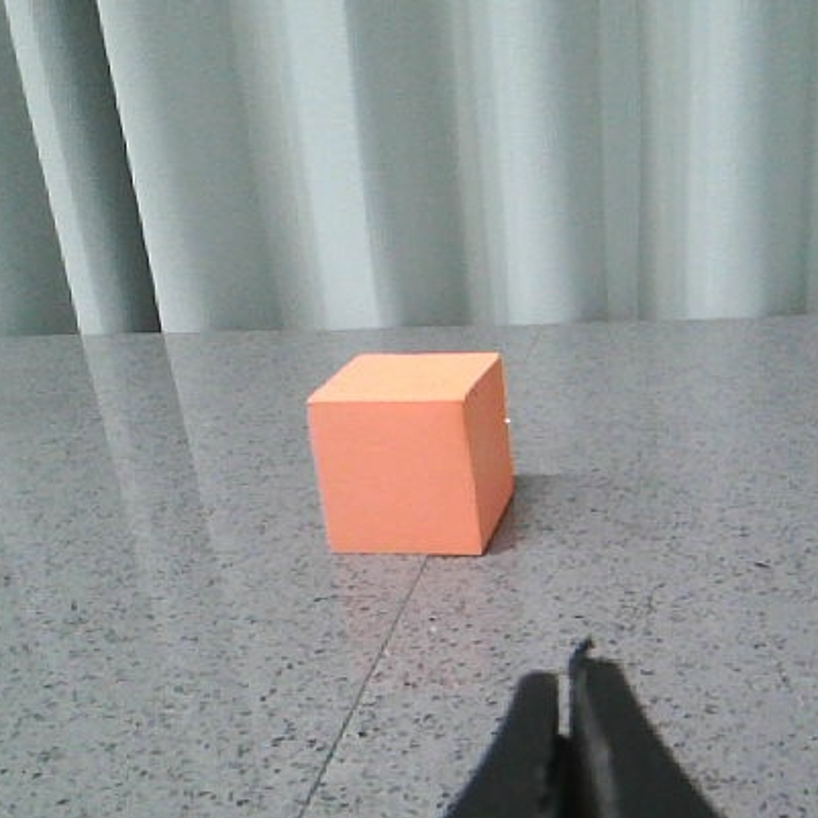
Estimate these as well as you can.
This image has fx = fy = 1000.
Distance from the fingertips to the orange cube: 25.7cm.
